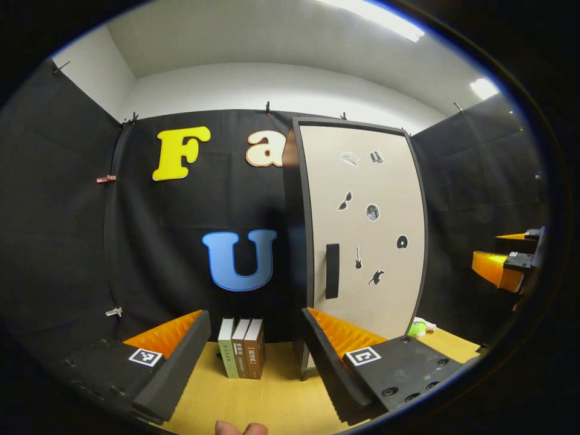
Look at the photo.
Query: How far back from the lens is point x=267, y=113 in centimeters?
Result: 92.8 centimetres
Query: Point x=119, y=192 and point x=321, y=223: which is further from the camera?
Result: point x=119, y=192
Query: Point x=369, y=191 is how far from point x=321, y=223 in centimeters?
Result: 15.6 centimetres
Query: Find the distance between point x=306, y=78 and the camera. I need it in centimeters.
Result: 106.6 centimetres
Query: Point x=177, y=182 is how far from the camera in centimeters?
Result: 76.2 centimetres
